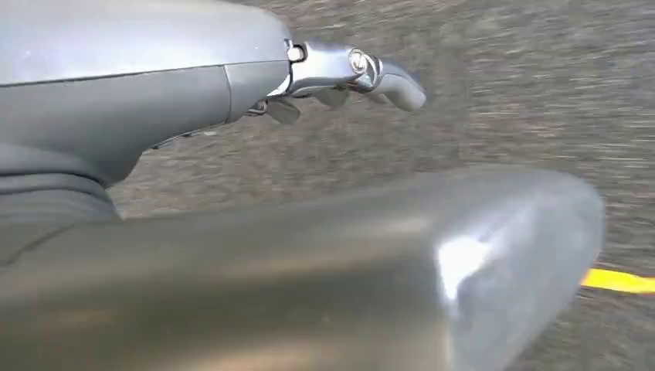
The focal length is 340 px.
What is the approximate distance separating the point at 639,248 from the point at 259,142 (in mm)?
751

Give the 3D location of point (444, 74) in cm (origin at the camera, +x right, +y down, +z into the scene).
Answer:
(22.6, -21.6, 63.9)

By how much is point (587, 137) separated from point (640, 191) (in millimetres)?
119

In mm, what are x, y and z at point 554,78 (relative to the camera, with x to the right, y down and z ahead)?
(389, -186, 567)

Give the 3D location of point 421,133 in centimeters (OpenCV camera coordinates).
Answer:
(18.7, -10.7, 66.2)

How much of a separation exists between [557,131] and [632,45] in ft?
0.522

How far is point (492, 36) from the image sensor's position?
0.597 meters

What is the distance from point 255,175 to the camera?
812mm

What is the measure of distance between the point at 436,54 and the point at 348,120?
0.211 meters

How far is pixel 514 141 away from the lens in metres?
0.609

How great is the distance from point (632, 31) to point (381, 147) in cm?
43.8

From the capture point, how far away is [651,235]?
1.817ft

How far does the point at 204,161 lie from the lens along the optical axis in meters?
0.862

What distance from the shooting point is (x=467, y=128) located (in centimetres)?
63.2

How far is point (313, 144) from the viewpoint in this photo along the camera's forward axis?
74.4 cm

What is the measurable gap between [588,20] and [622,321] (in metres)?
0.506

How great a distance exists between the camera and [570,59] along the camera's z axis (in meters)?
0.557

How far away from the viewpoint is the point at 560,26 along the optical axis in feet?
1.830
